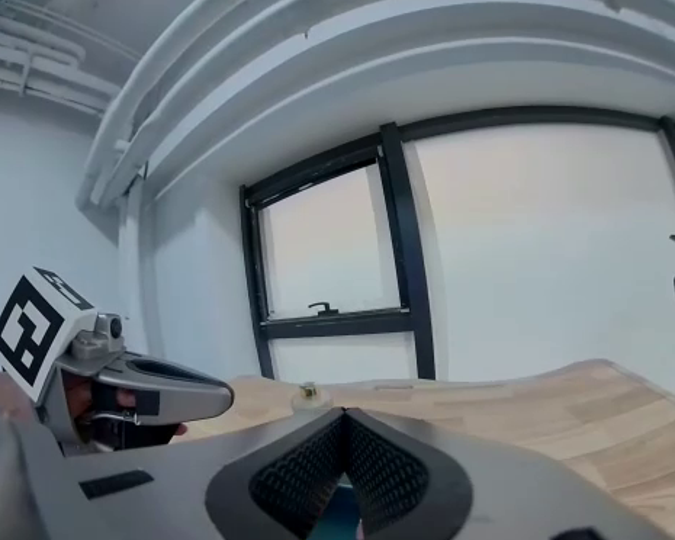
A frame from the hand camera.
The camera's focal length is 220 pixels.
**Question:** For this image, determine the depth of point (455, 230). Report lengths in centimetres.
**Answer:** Around 83.2 cm.

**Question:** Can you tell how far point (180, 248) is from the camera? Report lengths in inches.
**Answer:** It's about 43.8 in away.

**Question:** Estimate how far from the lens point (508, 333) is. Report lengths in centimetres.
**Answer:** Point (508, 333) sits about 71.3 cm away.

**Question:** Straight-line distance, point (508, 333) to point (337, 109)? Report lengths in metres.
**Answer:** Straight line: 1.118 m.

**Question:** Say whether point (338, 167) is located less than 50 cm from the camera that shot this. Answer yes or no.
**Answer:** No.

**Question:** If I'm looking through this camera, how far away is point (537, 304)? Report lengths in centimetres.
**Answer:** It's 67.1 cm away.

